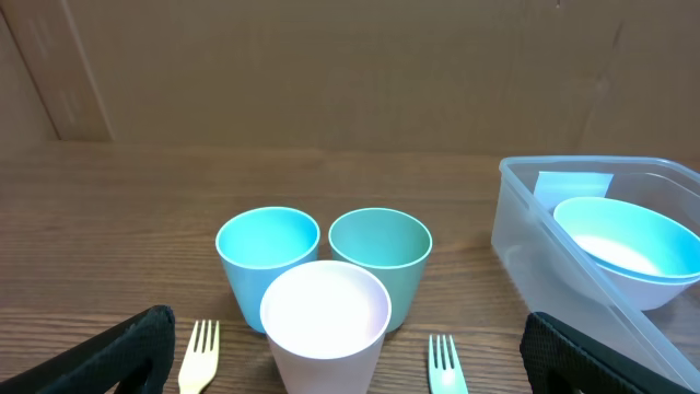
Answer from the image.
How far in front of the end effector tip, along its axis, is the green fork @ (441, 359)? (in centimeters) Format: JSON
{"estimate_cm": 11.8}
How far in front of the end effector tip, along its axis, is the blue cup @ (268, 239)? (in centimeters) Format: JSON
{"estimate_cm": 18.5}
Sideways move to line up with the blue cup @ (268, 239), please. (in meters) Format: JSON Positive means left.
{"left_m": 0.070}
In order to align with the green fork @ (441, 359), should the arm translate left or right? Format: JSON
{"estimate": "right"}
